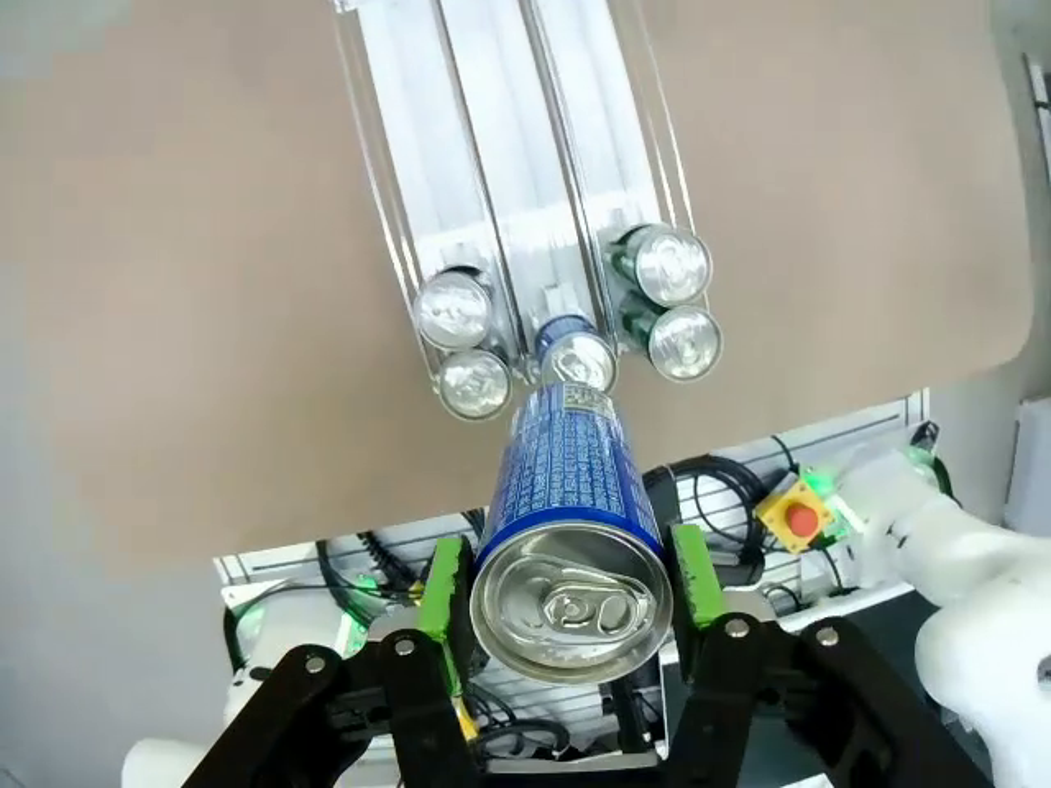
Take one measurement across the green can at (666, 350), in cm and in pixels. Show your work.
Actual span ≈ 4.7 cm
Edge pixels: (662, 375), (675, 308)
Apparent span = √((675 - 662)² + (375 - 308)²) = 68 px
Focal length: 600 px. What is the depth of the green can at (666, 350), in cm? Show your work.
Depth = focal length · actual span / apparent span = 600 · 4.7 / 68 = 41.5 cm
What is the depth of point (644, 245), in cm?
36.9
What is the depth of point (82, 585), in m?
1.659
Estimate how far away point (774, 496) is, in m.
0.699
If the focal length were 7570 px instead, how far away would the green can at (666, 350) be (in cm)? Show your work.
Depth = focal length · actual span / apparent span = 7570 · 4.7 / 68 = 523.2 cm
